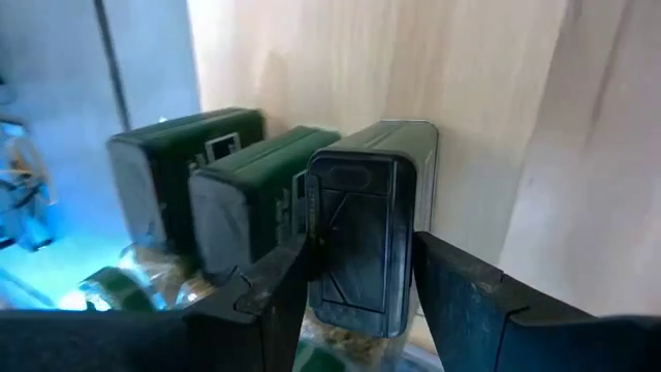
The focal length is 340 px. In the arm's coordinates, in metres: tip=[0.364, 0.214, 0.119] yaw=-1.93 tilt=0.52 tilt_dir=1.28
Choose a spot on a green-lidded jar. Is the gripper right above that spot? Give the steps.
Green-lidded jar: at (367, 221)
Going straight down, the gripper lands at: (363, 247)
Error right in the image: about 0.005 m
Error up in the image: about 0.016 m
Image right, in the arm's axes = (cos(yaw), sin(yaw)) = (cos(-1.93), sin(-1.93)) = (-0.352, -0.936)
Image up, in the arm's axes = (-sin(yaw), cos(yaw)) = (0.936, -0.352)
Move = error right * image right + error up * image up = 0.005 * (-0.352, -0.936) + 0.016 * (0.936, -0.352) = (0.013, -0.010) m
Goal = tip + move = (0.364, 0.214) + (0.013, -0.010) = (0.377, 0.204) m
Distance to move = sqrt(0.013^2 + (-0.010)^2) = 0.016 m
Lined up (within 0.02 m)? 0.016 < 0.02, so yes
